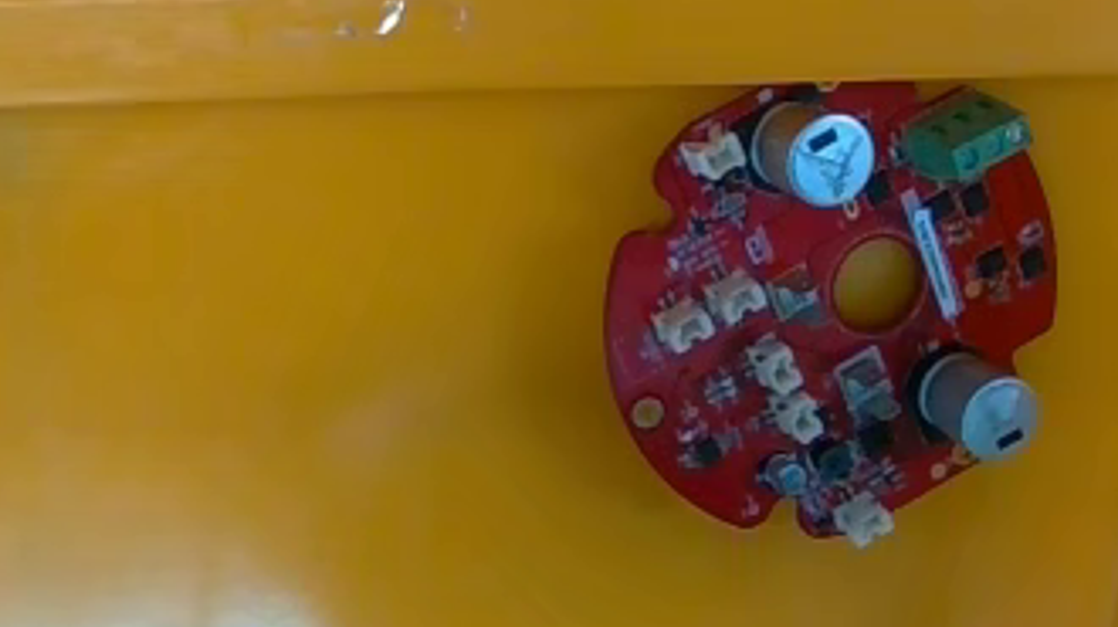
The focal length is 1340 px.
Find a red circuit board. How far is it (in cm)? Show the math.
Location: (702, 425)
Edge pixels: (707, 508), (936, 93)
Size in pixels = sqrt((936 - 707)^2 + (508 - 93)^2) = 474 px
Physical size: about 8.8 cm
Depth = focal length * physical size / size in pixels = 1340 * 8.8 / 474 = 24.9 cm
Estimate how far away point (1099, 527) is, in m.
0.276
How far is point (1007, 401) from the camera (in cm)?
24.1
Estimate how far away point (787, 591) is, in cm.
27.7
